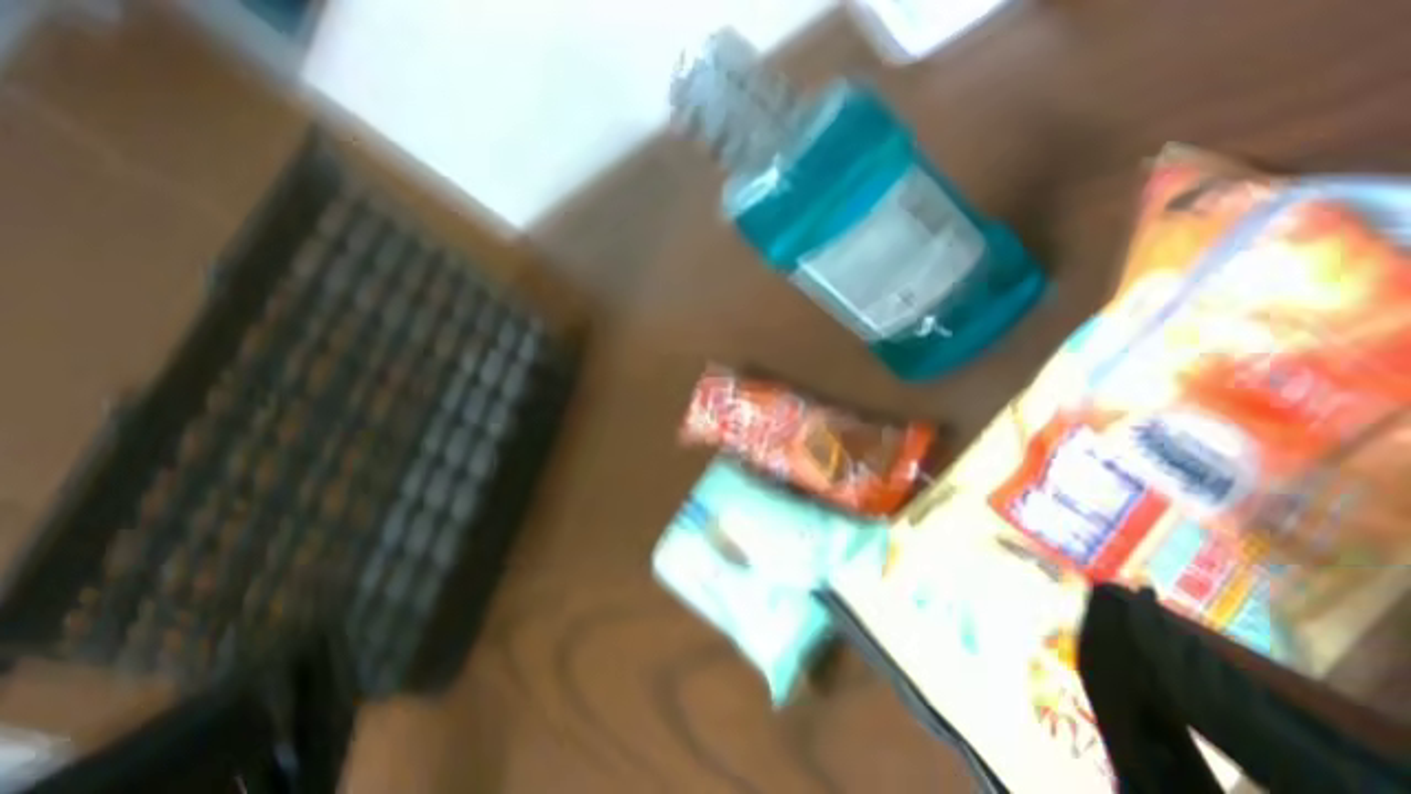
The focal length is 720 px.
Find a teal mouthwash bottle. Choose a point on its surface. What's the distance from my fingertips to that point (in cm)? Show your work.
Where the fingertips would meet: pixel (697, 656), depth ~ 9.5 cm
Teal mouthwash bottle: pixel (854, 219), depth ~ 26.4 cm
Ahead = object depth - fingertip depth = 26.4 - 9.5 = 16.9 cm
Right of the fingertips ~ 5.8 cm
Down from the fingertips ~ -9.9 cm
Total distance = sqrt(ahead**2 + right**2 + down**2) = sqrt(16.9**2 + 5.8**2 + (-9.9)**2) = 20.4 cm
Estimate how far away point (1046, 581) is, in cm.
20.2
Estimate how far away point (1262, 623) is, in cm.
18.2
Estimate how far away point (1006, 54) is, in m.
0.396
